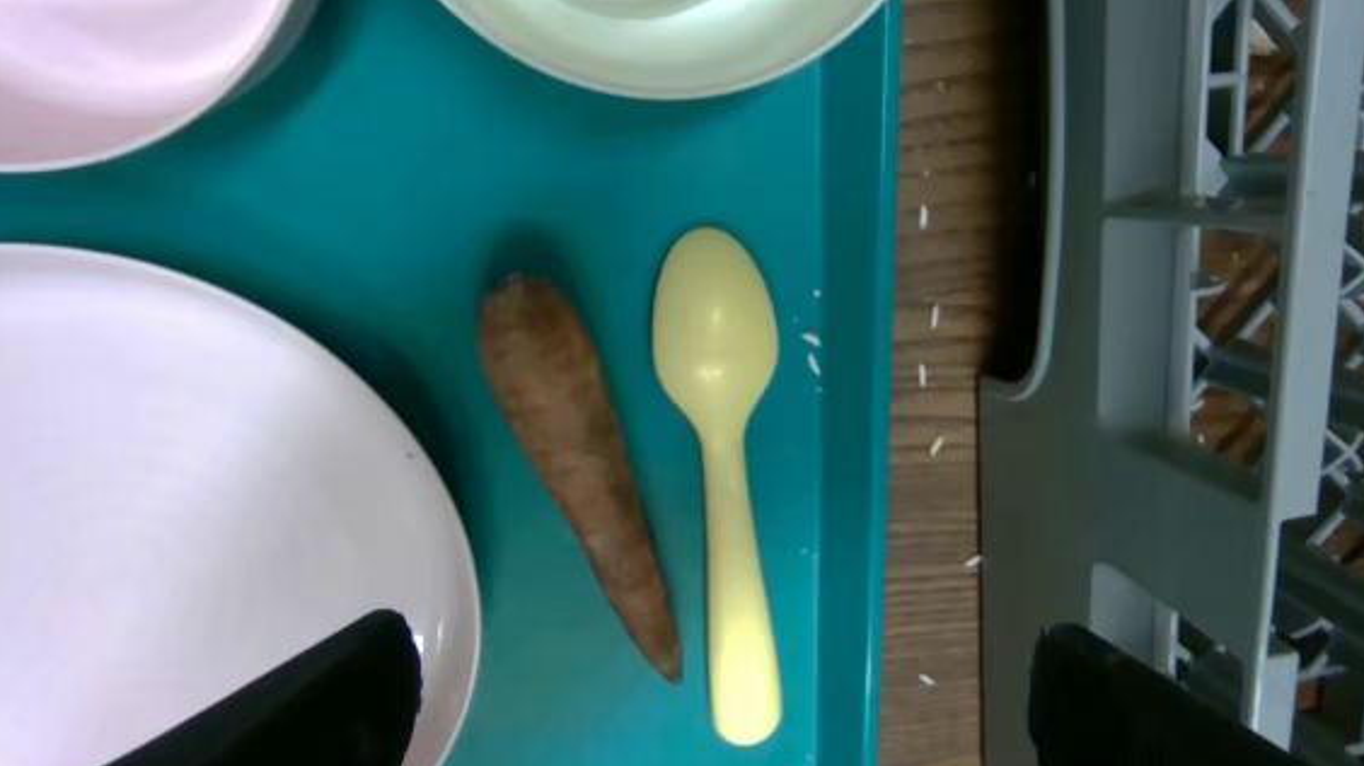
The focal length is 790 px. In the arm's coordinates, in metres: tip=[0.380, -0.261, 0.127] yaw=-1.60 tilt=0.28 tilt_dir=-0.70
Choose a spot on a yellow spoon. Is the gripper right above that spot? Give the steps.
Yellow spoon: pixel (717, 334)
Going straight down, the gripper lands at: (642, 392)
Gap right in the image ≈ 0.019 m
Gap up in the image ≈ 0.018 m
Image right, in the arm's axes = (cos(yaw), sin(yaw)) = (cos(-1.60), sin(-1.60)) = (-0.029, -1.000)
Image up, in the arm's axes = (-sin(yaw), cos(yaw)) = (1.000, -0.029)
Move = gap right × image right + gap up × image up = 0.019 × (-0.029, -1.000) + 0.018 × (1.000, -0.029) = (0.017, -0.020) m
Target = tip + move = (0.380, -0.261) + (0.017, -0.020) = (0.397, -0.281) m
Length of the move = √(0.017² + (-0.020)²) = 0.026 m
Lined up (within 0.02 m)? 0.026 ≥ 0.02, so no
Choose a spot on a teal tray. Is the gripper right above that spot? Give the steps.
Teal tray: pixel (412, 170)
Going straight down, the gripper lands at: (642, 392)
Gap right in the image ≈ -0.056 m
Gap up in the image ≈ 0.058 m
Image right, in the arm's axes = (cos(yaw), sin(yaw)) = (cos(-1.60), sin(-1.60)) = (-0.029, -1.000)
Image up, in the arm's axes = (-sin(yaw), cos(yaw)) = (1.000, -0.029)
Move = gap right × image right + gap up × image up = -0.056 × (-0.029, -1.000) + 0.058 × (1.000, -0.029) = (0.060, 0.054) m
Target = tip + move = (0.380, -0.261) + (0.060, 0.054) = (0.440, -0.207) m
Length of the move = √(0.060² + 0.054²) = 0.081 m
Lined up (within 0.02 m)? 0.081 ≥ 0.02, so no
